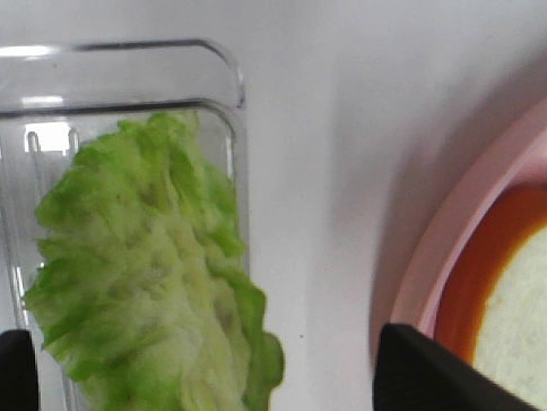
The distance from the camera to the lettuce leaf near (149, 301) is 15.9 cm.
The TCP must translate sideways to align with the lettuce leaf near (149, 301), by 1.5 cm left.
